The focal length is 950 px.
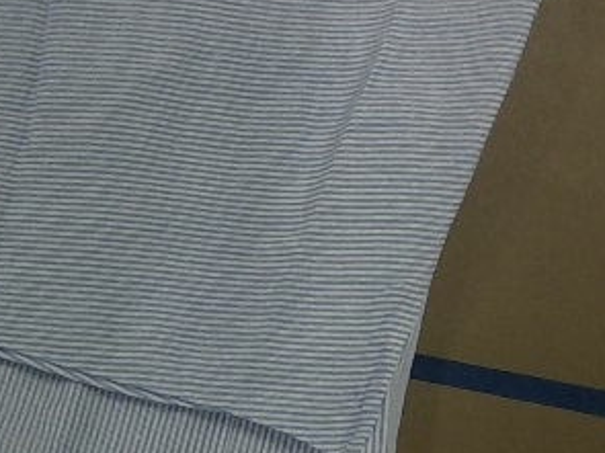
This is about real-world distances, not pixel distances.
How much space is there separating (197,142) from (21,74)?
0.074 meters

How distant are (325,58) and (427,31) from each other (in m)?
0.040

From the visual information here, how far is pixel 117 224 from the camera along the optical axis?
0.354 meters

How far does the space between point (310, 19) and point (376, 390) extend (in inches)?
5.81

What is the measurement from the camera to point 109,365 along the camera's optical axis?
0.341 meters

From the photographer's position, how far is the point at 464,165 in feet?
1.192

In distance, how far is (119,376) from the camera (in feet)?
1.117

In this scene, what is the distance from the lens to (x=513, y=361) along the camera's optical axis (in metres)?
0.368

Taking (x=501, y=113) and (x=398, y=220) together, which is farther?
(x=501, y=113)

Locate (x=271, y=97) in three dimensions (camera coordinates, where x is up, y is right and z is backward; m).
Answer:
(0.050, -0.012, -0.377)

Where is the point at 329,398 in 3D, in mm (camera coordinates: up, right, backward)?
(-63, 10, -345)

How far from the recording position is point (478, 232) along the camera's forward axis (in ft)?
1.240

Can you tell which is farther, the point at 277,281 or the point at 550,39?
the point at 550,39

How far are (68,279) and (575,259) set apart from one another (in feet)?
0.638

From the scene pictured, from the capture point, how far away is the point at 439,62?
1.229 feet

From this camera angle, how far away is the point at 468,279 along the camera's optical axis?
37.3cm

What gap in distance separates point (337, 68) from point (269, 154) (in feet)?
0.141

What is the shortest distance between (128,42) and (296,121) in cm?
7.2

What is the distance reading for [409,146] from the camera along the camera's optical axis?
0.365 meters

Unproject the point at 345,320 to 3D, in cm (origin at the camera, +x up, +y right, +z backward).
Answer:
(-3.5, 1.6, -35.1)

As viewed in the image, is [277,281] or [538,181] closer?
[277,281]
